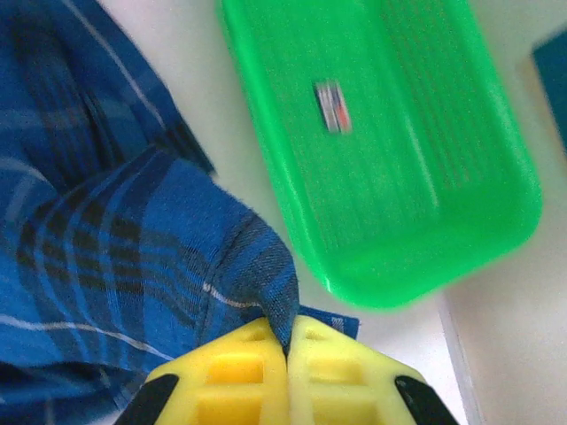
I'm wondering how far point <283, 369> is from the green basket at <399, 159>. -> approx. 0.365 m
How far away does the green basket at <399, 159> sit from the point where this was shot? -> approx. 0.394 m
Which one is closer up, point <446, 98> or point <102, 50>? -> point <102, 50>
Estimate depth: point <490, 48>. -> approx. 0.359 m
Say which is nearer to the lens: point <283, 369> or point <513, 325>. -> point <283, 369>
